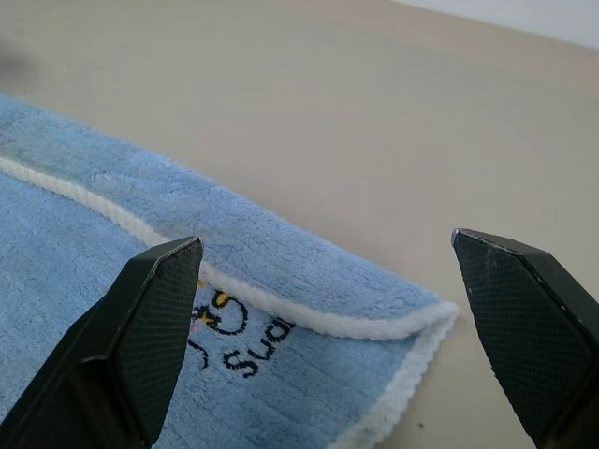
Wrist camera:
How far into the scene is the spot at 159,416, counting from the camera, in centimeters? Just the number.
7.1

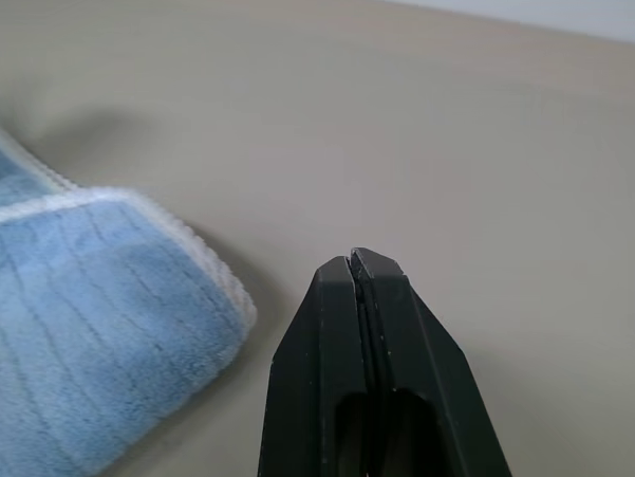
How far into the scene is the spot at 48,353, counting from the camera, in centimeters? Just the number.
14.2

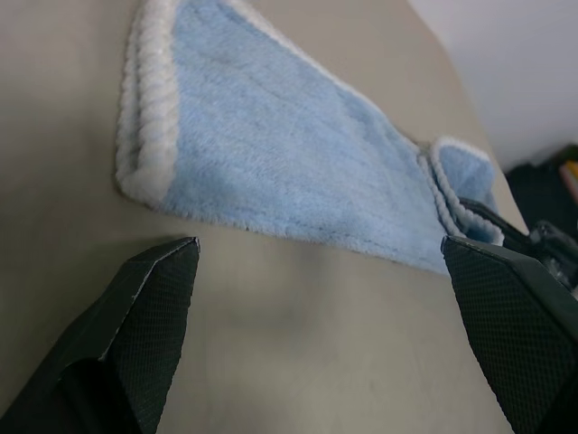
How far into the scene is the spot at 425,396, counting from the camera, in centimeters? Just the number.
16.6

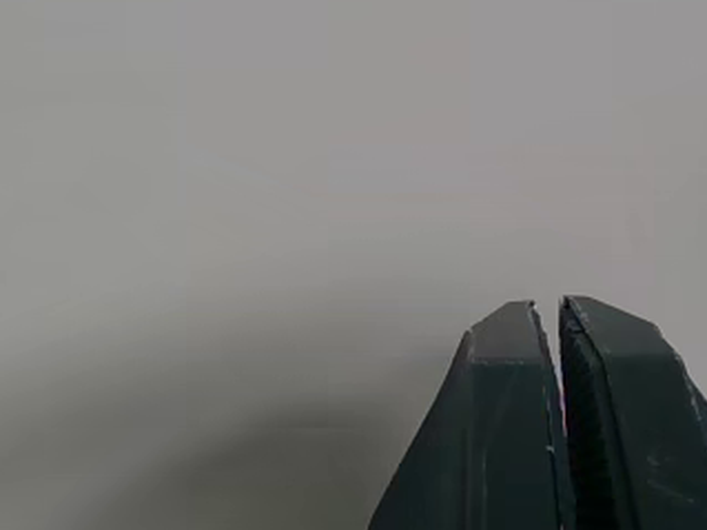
How far into the scene is the spot at 187,367, counting from the camera, in centimeters? Just the number.
11.8

